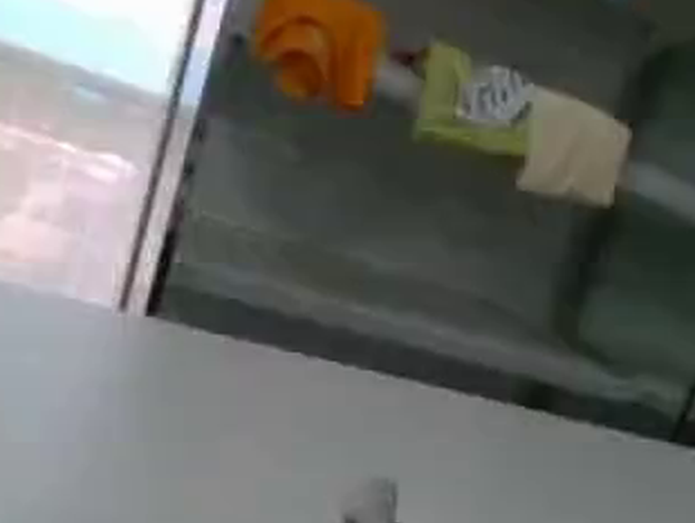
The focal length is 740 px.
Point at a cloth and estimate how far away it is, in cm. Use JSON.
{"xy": [319, 32], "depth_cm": 101.9}
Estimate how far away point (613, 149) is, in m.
1.220
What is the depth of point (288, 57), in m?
1.032
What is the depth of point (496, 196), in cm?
158.6
